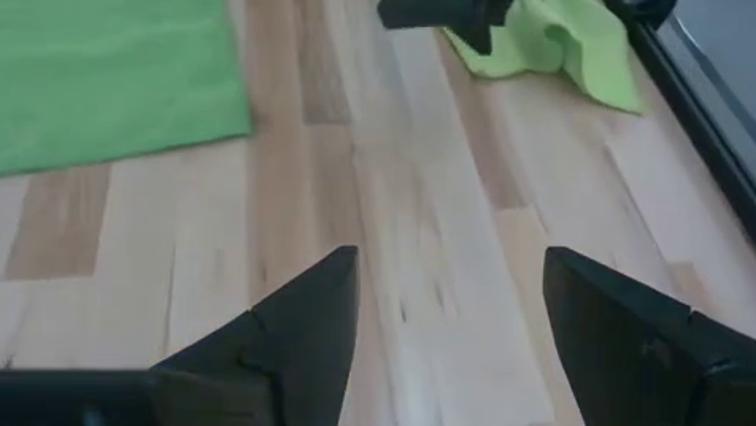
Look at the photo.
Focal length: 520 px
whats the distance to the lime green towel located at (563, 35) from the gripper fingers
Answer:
approx. 41.2 centimeters
